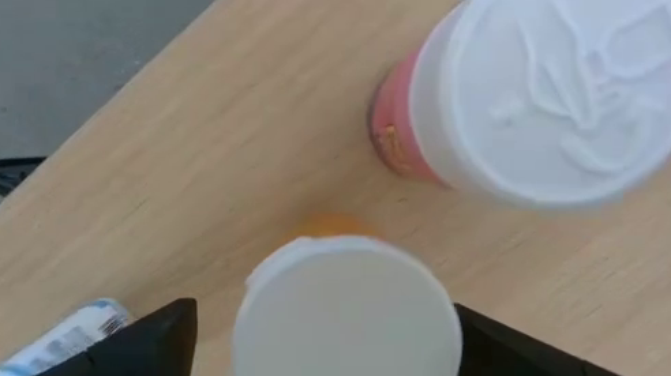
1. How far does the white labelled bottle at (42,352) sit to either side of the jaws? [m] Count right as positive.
-0.069
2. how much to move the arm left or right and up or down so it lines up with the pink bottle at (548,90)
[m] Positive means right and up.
+0.030, +0.055
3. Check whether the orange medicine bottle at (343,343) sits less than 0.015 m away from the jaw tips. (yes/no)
No
